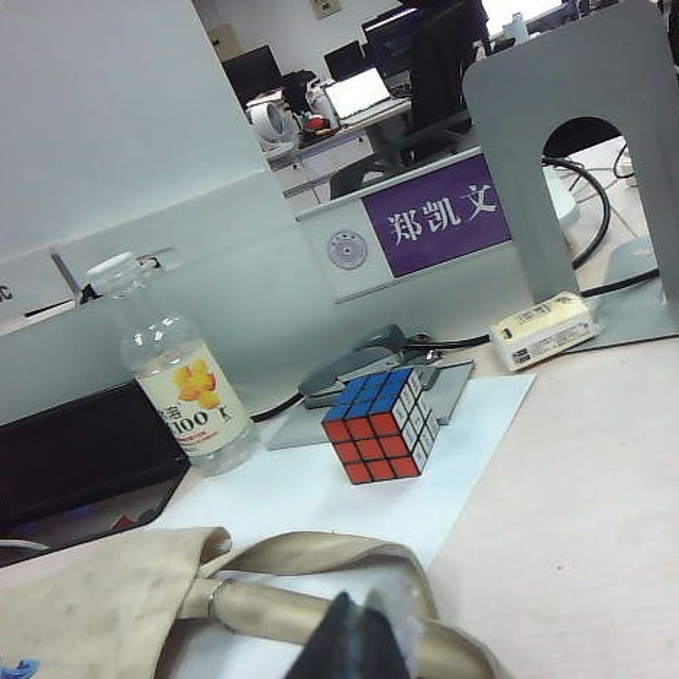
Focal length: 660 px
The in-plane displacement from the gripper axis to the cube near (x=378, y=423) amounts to 2.4 cm left and 20.0 cm down.
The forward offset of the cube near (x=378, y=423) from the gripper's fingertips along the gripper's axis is 29.4 cm.
